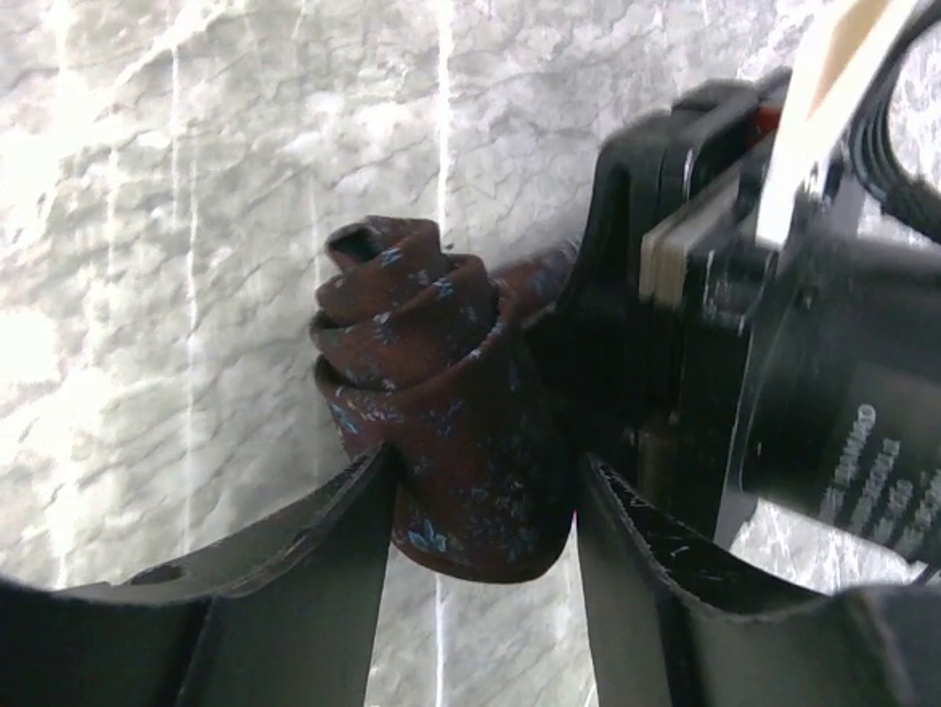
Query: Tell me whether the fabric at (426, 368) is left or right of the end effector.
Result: left
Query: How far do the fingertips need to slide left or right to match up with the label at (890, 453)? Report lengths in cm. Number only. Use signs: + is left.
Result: -6.7
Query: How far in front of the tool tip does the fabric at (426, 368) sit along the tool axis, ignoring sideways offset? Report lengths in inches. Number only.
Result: 0.3
